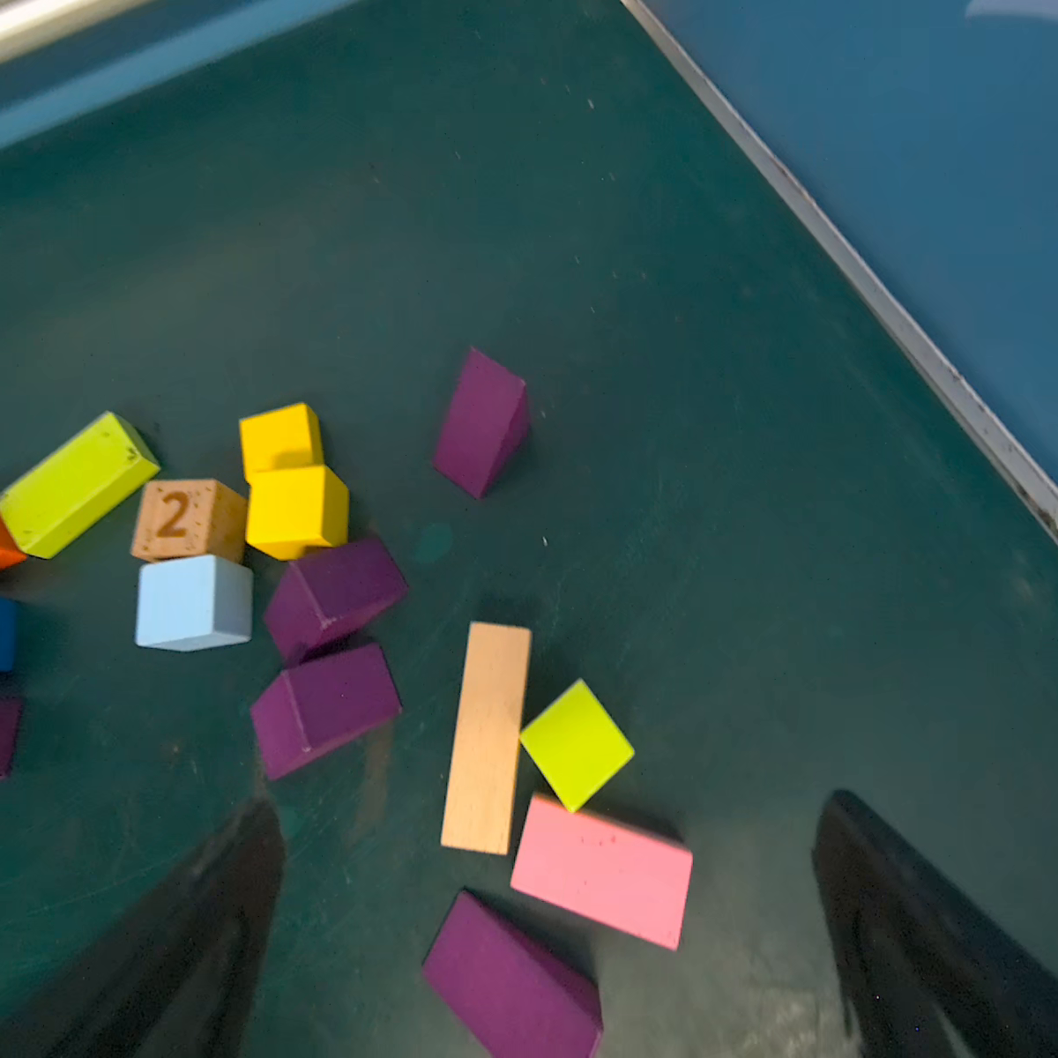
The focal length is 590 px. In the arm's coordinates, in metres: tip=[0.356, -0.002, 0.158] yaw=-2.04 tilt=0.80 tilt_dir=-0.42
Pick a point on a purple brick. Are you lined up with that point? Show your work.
Purple brick: at (513, 979)
Spot straight below the gripper: (551, 780)
Offset right in the image ≈ -0.013 m
Offset up in the image ≈ -0.059 m
Image right, in the arm's axes = (cos(yaw), sin(yaw)) = (cos(-2.04), sin(-2.04)) = (-0.452, -0.892)
Image up, in the arm's axes = (-sin(yaw), cos(yaw)) = (0.892, -0.452)
Move = offset right * image right + offset up * image up = -0.013 * (-0.452, -0.892) + (-0.059) * (0.892, -0.452) = (-0.047, 0.038) m
New position = tip + move = (0.356, -0.002) + (-0.047, 0.038) = (0.309, 0.036) m
Length of the move = sqrt((-0.047)^2 + 0.038^2) = 0.060 m
Lined up (within 0.02 m)? 0.060 >= 0.02, so no
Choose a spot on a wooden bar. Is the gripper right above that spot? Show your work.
Wooden bar: at (484, 738)
Spot straight below the gripper: (551, 780)
Offset right in the image ≈ -0.025 m
Offset up in the image ≈ 0.012 m
Image right, in the arm's axes = (cos(yaw), sin(yaw)) = (cos(-2.04), sin(-2.04)) = (-0.452, -0.892)
Image up, in the arm's axes = (-sin(yaw), cos(yaw)) = (0.892, -0.452)
Move = offset right * image right + offset up * image up = -0.025 * (-0.452, -0.892) + 0.012 * (0.892, -0.452) = (0.022, 0.017) m
New position = tip + move = (0.356, -0.002) + (0.022, 0.017) = (0.378, 0.015) m
Length of the move = sqrt(0.022^2 + 0.017^2) = 0.028 m
Lined up (within 0.02 m)? 0.028 >= 0.02, so no
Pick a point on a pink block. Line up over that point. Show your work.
Pink block: at (600, 871)
Spot straight below the gripper: (551, 780)
Offset right in the image ≈ 0.018 m
Offset up in the image ≈ -0.029 m
Image right, in the arm's axes = (cos(yaw), sin(yaw)) = (cos(-2.04), sin(-2.04)) = (-0.452, -0.892)
Image up, in the arm's axes = (-sin(yaw), cos(yaw)) = (0.892, -0.452)
Move = offset right * image right + offset up * image up = 0.018 * (-0.452, -0.892) + (-0.029) * (0.892, -0.452) = (-0.034, -0.003) m
New position = tip + move = (0.356, -0.002) + (-0.034, -0.003) = (0.322, -0.005) m
Length of the move = sqrt((-0.034)^2 + (-0.003)^2) = 0.034 m
Lined up before the move (within 0.02 m)? 0.034 >= 0.02, so no
